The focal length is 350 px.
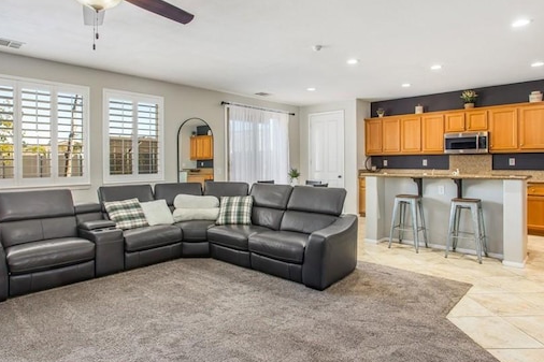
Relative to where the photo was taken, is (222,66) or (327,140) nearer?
(222,66)

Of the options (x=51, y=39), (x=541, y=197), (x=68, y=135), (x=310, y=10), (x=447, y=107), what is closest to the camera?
(x=310, y=10)

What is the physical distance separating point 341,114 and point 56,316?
21.6 feet

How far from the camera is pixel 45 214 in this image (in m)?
4.06

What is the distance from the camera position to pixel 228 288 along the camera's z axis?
11.6 ft

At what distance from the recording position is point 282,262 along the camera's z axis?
3784 millimetres

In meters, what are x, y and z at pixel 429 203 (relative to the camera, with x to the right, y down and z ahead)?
(2.25, 0.32, 5.06)

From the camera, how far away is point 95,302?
319cm

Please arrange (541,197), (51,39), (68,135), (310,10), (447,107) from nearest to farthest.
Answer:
(310,10) → (51,39) → (68,135) → (541,197) → (447,107)

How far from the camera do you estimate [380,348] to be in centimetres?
242

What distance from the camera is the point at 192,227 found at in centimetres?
465

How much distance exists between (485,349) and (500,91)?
5.53 meters

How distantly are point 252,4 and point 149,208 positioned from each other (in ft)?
9.68

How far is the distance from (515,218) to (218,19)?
159 inches

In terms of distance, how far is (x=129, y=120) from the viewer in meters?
5.51

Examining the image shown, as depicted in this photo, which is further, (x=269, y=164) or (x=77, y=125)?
(x=269, y=164)

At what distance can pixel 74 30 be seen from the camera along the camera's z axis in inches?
142

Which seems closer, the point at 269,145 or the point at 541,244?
the point at 541,244

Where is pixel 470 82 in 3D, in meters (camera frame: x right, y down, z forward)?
(3.47, -1.74, 6.10)

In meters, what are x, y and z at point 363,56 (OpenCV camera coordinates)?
(1.21, -1.65, 4.59)

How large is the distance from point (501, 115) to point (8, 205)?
7.51m

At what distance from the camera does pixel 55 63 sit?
4733 millimetres

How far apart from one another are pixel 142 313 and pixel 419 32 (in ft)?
12.7
